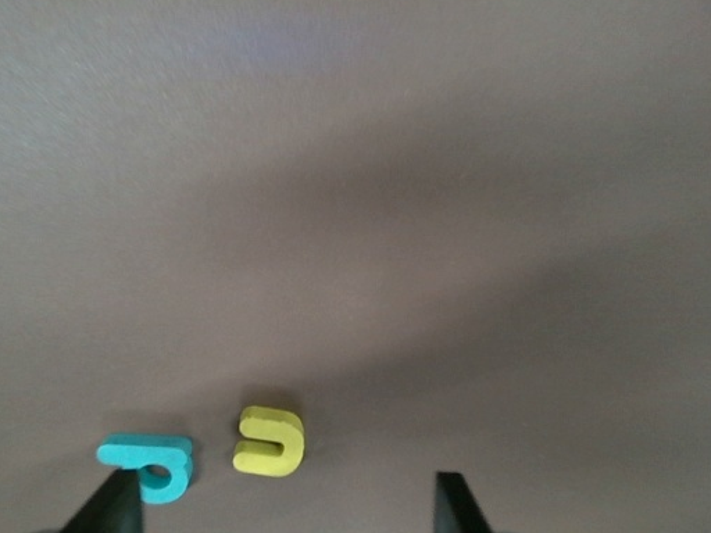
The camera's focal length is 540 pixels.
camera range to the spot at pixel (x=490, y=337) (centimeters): 19.2
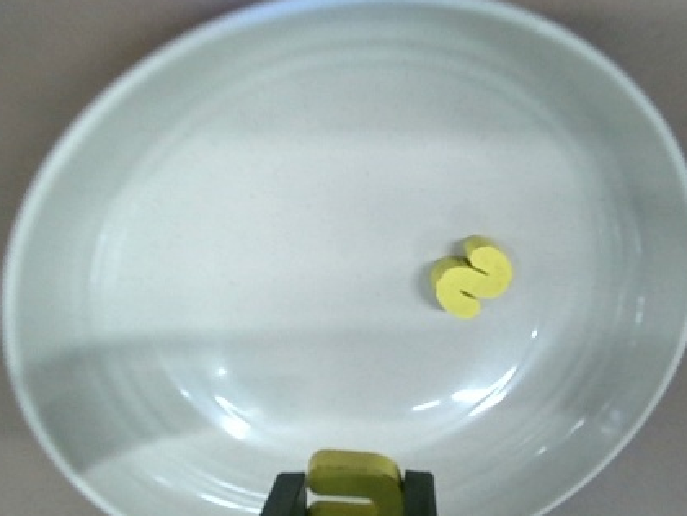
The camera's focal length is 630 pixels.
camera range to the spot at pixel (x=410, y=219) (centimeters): 18.6
